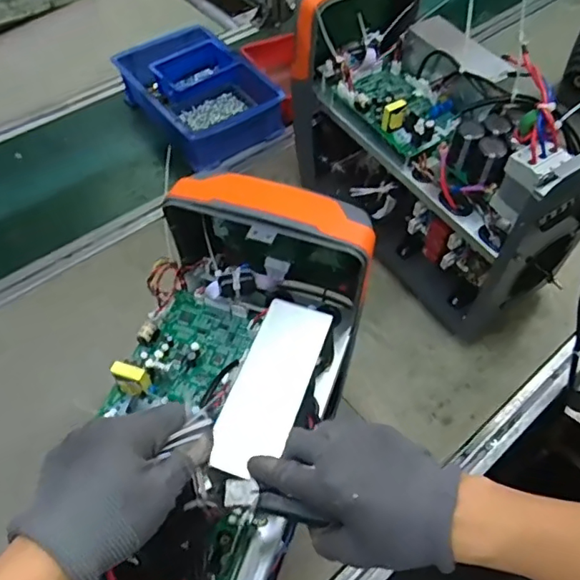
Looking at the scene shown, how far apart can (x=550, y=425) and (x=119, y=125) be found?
1.11 metres

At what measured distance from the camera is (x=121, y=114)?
3.567 feet

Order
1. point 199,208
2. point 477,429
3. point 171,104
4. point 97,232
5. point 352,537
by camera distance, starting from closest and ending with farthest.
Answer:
1. point 352,537
2. point 199,208
3. point 477,429
4. point 97,232
5. point 171,104

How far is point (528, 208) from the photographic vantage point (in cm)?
54.6

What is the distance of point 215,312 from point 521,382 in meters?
0.44

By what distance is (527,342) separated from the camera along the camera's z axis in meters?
0.77

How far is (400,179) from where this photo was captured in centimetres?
70.9

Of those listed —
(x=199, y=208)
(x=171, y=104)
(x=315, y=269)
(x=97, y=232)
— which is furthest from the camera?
(x=171, y=104)

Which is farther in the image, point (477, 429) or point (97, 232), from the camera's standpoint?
point (97, 232)

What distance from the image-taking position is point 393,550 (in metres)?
0.32

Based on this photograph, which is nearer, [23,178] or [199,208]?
[199,208]

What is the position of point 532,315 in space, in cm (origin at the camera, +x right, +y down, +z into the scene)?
(38.7, 4.1, 82.2)

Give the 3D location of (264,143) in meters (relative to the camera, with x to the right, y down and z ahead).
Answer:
(-0.045, -0.274, 1.014)

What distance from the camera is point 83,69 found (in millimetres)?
1274

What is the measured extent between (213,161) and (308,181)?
200 mm

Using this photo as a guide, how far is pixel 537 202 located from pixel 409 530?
0.37m

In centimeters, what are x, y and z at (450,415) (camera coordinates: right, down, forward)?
(22.5, 17.6, 72.6)

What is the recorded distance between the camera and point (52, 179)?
1.00 m

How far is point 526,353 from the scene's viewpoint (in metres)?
0.73

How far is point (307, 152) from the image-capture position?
885 millimetres

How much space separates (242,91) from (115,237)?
362mm

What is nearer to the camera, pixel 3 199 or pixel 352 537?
pixel 352 537

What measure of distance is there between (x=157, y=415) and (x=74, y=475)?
5.7cm
